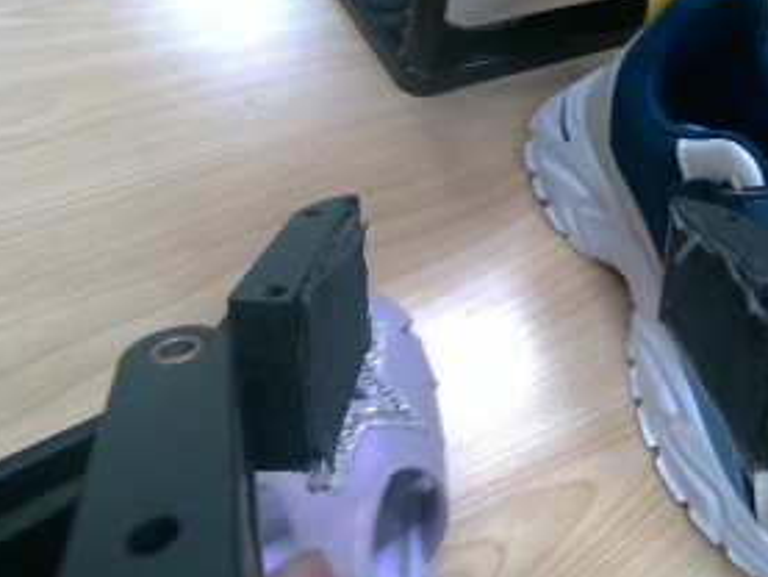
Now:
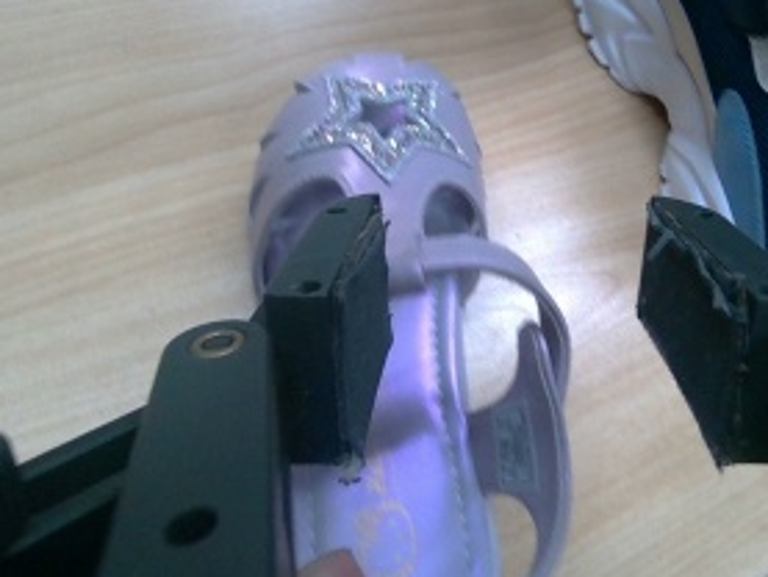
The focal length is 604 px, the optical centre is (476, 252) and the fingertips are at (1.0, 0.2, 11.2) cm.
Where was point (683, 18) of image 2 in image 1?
[633, 203]
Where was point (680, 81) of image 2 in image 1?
[637, 259]
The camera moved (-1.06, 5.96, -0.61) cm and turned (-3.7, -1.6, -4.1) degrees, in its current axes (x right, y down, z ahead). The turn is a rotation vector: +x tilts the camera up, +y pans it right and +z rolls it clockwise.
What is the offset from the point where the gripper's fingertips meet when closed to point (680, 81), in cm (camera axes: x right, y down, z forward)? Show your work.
Match in image 1: (637, 259)
Lens distortion: small
With the camera's turn undone = (637, 259) rotated by (3.7, 1.6, 4.1) degrees = (656, 232)
Disparity in y = 232 - 81 = 151 px
Pixels from centre = 232 - 252 = -20 px
Depth = (focal length × move down - pixels from centre × move ahead) / disparity = (604 × 5.96 - (-20) × (-0.61)) / 151 = (3599.84 - 12.2) / 151 = 3587.64 / 151 = 23.8 cm
Right of the camera = (x - centre x) × depth / focal length = (680 - 476) × 23.8 / 604 = 8.0 cm
Down from the camera = (y - centre y) × depth / focal length = (81 - 252) × 23.8 / 604 = -6.7 cm
Offset = (right, down, depth) - fingertips = (8.0, -6.7, 23.8) - (1.0, 0.2, 11.2) = (7.0, -6.9, 12.6) cm
Is that point where the fingertips would close? no
